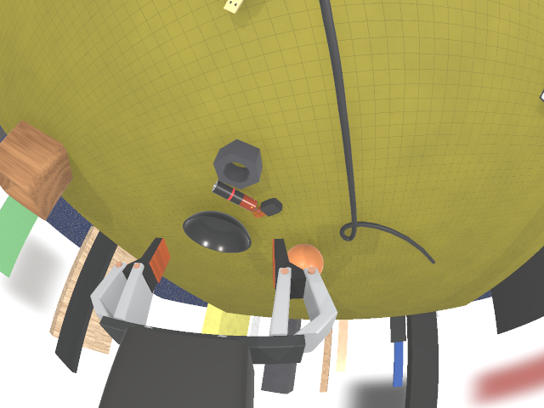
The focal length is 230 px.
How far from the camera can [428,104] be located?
0.446 ft

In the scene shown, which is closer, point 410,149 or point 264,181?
point 410,149

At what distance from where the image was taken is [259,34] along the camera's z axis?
0.394 feet

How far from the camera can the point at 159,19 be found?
4.31 inches

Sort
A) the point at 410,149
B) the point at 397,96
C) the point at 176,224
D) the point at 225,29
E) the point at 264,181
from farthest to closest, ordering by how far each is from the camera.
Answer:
the point at 176,224
the point at 264,181
the point at 410,149
the point at 397,96
the point at 225,29

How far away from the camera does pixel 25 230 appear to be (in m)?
1.13

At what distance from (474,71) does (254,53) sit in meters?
0.17

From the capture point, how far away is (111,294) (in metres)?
0.11

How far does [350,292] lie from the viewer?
0.50m

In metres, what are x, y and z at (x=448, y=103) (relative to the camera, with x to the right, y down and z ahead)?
(0.138, -0.079, 0.129)

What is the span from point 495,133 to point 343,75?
6.29 inches

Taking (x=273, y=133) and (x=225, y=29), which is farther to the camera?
(x=273, y=133)

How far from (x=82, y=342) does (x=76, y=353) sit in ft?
0.30

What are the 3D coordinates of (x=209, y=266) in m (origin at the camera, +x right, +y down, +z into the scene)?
(-0.133, 0.133, 0.463)

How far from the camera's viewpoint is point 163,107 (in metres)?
0.17

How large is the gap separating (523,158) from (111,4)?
412 mm

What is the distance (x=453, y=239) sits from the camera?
0.892 feet
